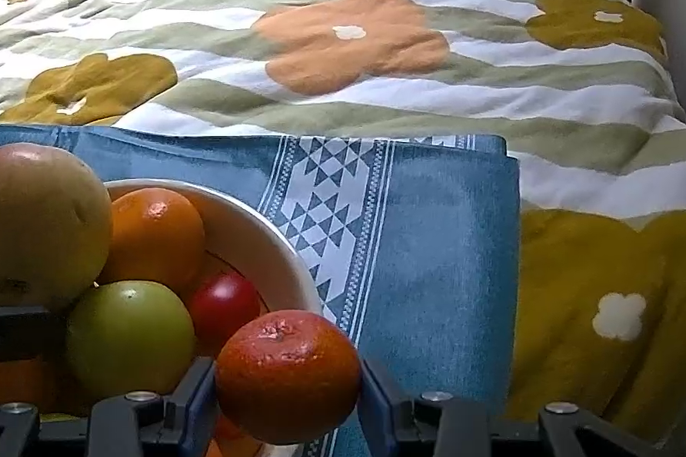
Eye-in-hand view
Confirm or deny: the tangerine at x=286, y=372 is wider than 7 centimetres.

No

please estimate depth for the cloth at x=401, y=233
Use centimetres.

~29.5 centimetres

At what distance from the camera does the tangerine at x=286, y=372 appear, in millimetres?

~125 millimetres

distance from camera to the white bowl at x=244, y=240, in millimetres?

~271 millimetres

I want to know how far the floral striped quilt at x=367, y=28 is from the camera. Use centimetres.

~80.2 centimetres

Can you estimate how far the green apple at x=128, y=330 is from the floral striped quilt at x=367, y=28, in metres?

~0.706 metres

